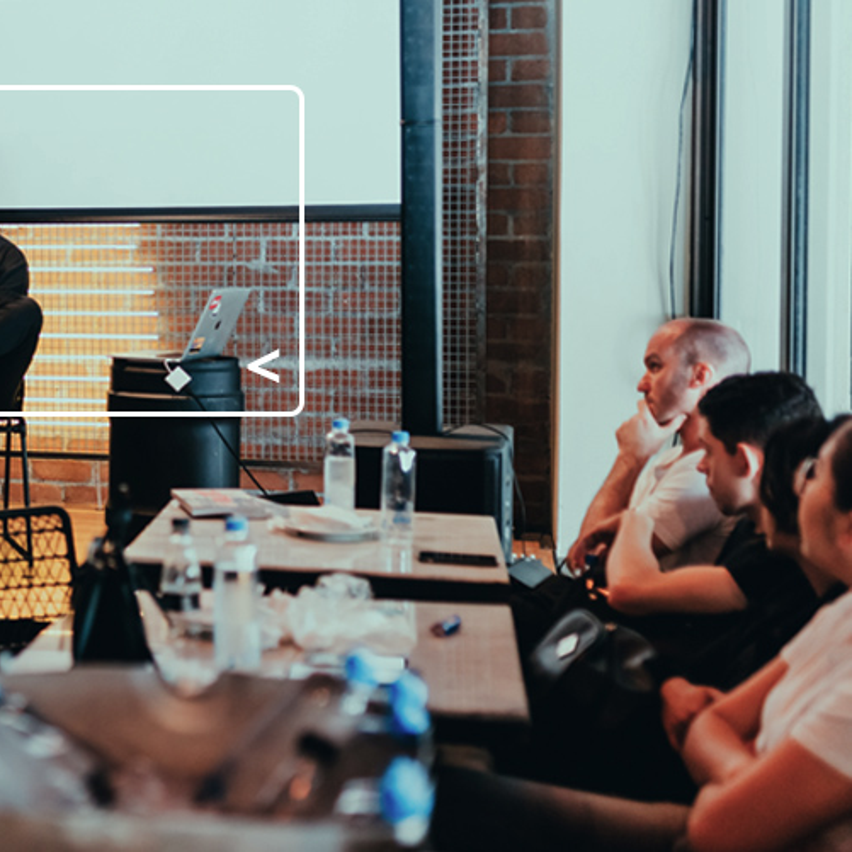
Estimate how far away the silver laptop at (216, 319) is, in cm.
365.4
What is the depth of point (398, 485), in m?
2.271
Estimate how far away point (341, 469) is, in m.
2.365
